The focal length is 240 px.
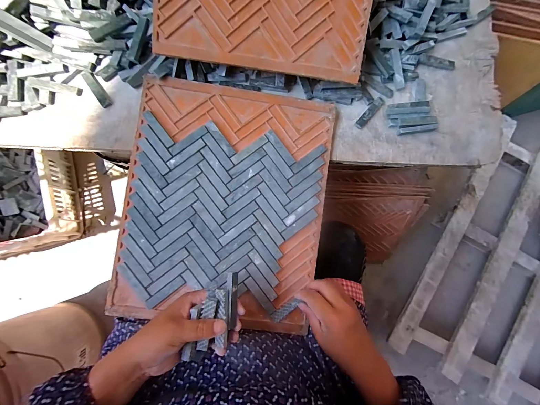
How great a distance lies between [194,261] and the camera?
364 millimetres

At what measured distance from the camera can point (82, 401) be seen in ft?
0.790

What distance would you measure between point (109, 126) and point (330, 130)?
34.7 centimetres

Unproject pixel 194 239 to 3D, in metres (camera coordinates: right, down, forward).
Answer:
(-0.117, 0.057, 0.367)

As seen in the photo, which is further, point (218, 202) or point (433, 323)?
point (433, 323)

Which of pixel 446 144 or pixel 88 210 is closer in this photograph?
pixel 446 144

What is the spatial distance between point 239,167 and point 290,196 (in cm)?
9.3

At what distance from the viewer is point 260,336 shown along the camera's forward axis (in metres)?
0.338

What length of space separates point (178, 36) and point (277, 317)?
431 millimetres

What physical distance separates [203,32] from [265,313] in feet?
1.390

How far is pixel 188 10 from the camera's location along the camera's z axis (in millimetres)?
324

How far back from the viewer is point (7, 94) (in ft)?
1.127

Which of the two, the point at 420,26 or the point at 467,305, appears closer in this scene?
the point at 420,26

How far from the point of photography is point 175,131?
36.8cm

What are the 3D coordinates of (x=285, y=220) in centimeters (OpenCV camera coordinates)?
(2.5, 2.9, 37.1)

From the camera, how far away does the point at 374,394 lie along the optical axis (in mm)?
278

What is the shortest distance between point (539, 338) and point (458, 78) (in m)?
0.982

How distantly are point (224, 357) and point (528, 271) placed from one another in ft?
3.518

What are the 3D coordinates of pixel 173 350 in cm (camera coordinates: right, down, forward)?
(-10.5, 16.0, 25.6)

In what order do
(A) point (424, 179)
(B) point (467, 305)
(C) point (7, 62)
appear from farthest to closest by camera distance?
(A) point (424, 179)
(B) point (467, 305)
(C) point (7, 62)

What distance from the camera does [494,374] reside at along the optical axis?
0.766 meters

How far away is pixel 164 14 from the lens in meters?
0.323

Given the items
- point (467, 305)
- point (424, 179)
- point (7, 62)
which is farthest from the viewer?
point (424, 179)
